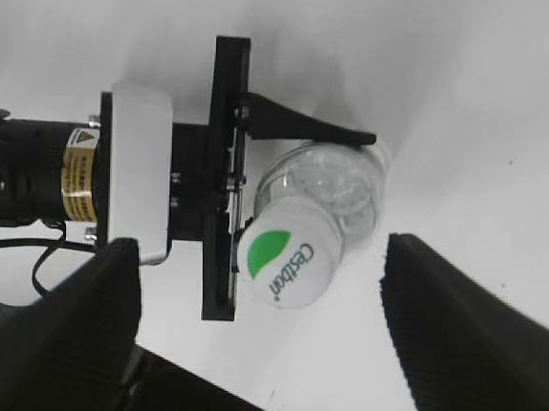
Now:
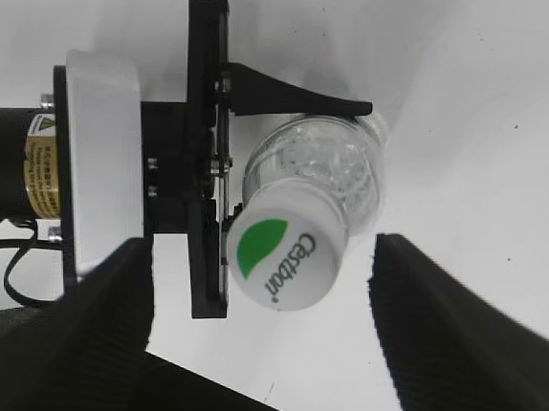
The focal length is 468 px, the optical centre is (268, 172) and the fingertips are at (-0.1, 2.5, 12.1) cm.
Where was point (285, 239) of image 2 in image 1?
[287, 247]
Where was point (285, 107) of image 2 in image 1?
[297, 134]
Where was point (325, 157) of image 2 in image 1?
[331, 179]
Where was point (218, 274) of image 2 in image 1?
[228, 281]
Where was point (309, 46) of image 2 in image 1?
[322, 80]
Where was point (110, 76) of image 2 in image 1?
[148, 102]
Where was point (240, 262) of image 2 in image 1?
[249, 265]
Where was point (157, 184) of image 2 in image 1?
[178, 196]
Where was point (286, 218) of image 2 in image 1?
[290, 229]
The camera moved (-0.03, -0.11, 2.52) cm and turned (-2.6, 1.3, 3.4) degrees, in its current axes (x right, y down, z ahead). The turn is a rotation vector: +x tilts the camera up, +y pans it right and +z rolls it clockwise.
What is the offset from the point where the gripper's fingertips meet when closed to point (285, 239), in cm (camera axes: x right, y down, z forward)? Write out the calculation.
Same point in image 1: (287, 247)
Lens distortion: small
Without the rotation = (287, 247) rotated by (2.6, -1.3, -3.4) degrees = (280, 224)
Disparity in y = 224 - 239 = -15 px
Pixels from centre = 224 - 172 = 52 px
Depth = (focal length · move down - pixels from centre · move ahead) / disparity = (468 · (-0.11) - 52 · 2.52) / (-15) = (-51.48 - 131.04) / (-15) = -182.52 / (-15) = 12.2 cm
Right of the camera = (x - centre x) · depth / focal length = (285 - 268) · 12.2 / 468 = 0.4 cm
Down from the camera = (y - centre y) · depth / focal length = (239 - 172) · 12.2 / 468 = 1.7 cm
Offset = (right, down, depth) - fingertips = (0.4, 1.7, 12.2) - (-0.1, 2.5, 12.1) = (0.5, -0.8, 0.1) cm
Between the fingers? yes
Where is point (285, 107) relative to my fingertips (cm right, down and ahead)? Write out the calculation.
Same point in image 1: (297, 134)
Lens distortion: small
Without the rotation = (297, 134) rotated by (2.6, -1.3, -3.4) degrees = (284, 111)
Disparity in y = 111 - 107 = 4 px, too small to triangulate
Depth by eye ≈ 22.4 cm
Right of the camera = (x - centre x) · depth / focal length = (285 - 268) · 22.4 / 468 = 0.8 cm
Down from the camera = (y - centre y) · depth / focal length = (107 - 172) · 22.4 / 468 = -3.1 cm
Offset = (right, down, depth) - fingertips = (0.8, -3.1, 22.4) - (-0.1, 2.5, 12.1) = (0.9, -5.6, 10.3) cm
Between the fingers? no
